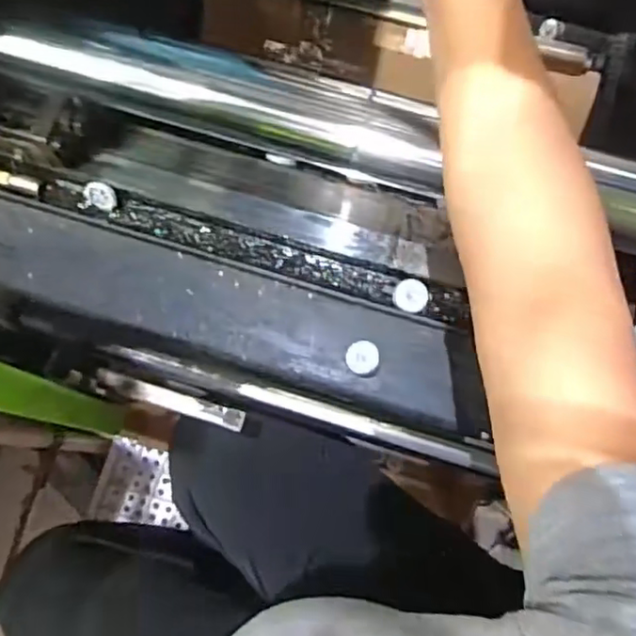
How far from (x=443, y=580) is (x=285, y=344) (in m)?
0.239

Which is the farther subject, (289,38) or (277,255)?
(289,38)

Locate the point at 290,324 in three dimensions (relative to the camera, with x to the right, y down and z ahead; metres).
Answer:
(-0.025, 0.006, 0.559)

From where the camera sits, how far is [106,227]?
587 mm

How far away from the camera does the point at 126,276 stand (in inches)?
22.79

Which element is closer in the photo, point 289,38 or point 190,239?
point 190,239

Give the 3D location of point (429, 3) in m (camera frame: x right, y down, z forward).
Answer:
(0.062, -0.174, 0.341)

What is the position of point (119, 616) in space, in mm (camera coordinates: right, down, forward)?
(-176, 266, 548)

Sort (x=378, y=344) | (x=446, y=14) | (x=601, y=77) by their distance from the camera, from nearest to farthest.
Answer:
(x=446, y=14), (x=378, y=344), (x=601, y=77)

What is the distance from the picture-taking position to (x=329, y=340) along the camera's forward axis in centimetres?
55.3

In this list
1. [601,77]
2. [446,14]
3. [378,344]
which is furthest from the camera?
[601,77]

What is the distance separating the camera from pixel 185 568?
59.9 cm

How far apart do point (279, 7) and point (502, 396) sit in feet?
2.268

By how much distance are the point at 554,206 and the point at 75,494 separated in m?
1.071

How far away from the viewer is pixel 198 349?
0.557m

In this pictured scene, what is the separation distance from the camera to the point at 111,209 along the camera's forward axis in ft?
1.914

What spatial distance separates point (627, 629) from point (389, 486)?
0.355 metres

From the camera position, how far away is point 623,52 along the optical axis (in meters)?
0.777

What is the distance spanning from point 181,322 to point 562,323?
349 millimetres

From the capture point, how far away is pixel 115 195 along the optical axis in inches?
22.98

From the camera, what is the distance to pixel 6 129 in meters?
0.538

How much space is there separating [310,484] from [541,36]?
648 mm
